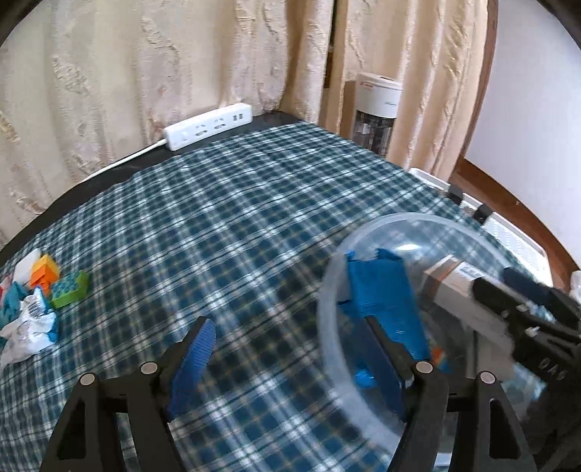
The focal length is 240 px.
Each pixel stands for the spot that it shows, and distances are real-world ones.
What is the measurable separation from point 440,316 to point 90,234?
1.369 ft

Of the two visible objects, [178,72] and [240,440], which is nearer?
[240,440]

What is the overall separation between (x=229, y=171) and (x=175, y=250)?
147 millimetres

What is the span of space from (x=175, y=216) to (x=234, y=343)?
17.0cm

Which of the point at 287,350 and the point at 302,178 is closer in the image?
the point at 287,350

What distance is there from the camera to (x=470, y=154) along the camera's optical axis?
5.906 feet

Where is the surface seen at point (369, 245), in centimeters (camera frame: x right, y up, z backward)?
(6.8, -0.8, -19.9)

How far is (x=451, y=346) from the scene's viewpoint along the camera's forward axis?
0.499ft

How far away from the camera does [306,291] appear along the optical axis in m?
0.193

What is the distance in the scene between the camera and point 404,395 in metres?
0.057

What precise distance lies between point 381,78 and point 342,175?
36.1 cm

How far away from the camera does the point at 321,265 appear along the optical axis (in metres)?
0.212

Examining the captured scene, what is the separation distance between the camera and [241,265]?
21.0cm

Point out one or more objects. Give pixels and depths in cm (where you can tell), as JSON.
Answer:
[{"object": "blue ridged block", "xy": [383, 293], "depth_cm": 14.2}, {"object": "clear plastic bowl", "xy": [331, 312]}, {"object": "white power strip", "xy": [209, 127], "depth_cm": 41.2}]

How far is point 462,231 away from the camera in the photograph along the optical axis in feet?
0.682

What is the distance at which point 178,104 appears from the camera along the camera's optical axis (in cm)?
36.9

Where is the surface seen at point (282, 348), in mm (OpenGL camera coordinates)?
(-6, -81, -159)

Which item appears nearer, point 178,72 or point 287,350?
point 287,350
